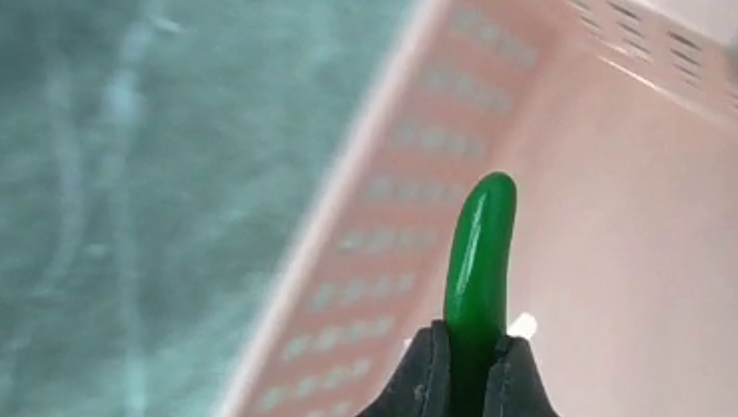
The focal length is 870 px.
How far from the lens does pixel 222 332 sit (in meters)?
0.311

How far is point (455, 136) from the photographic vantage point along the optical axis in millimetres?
229

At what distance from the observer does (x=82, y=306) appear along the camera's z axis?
334 mm

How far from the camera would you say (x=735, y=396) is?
239 mm

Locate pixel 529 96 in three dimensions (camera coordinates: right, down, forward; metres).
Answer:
(0.049, -0.034, 0.259)

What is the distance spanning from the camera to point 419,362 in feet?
0.409

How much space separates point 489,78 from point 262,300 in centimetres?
12.1

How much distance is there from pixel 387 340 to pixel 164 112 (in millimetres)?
120

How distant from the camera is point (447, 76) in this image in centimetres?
20.8

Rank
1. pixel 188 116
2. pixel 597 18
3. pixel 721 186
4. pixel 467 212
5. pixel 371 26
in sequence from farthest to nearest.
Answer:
pixel 188 116, pixel 371 26, pixel 721 186, pixel 597 18, pixel 467 212

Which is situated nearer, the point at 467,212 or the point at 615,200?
the point at 467,212

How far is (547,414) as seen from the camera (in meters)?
0.100

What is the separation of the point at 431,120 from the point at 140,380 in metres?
0.169

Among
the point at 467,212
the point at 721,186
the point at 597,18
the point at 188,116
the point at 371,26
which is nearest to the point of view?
the point at 467,212

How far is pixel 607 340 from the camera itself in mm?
253

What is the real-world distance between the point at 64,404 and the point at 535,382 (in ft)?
0.872

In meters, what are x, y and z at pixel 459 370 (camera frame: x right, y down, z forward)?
(0.013, 0.023, 0.124)

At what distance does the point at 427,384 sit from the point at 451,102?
116 millimetres

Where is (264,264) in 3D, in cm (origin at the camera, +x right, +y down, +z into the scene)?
(-3.4, 1.9, 30.4)

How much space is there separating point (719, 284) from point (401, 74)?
0.382 ft

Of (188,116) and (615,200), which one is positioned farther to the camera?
(188,116)

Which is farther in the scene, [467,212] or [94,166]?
[94,166]

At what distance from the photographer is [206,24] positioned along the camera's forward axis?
0.312 m
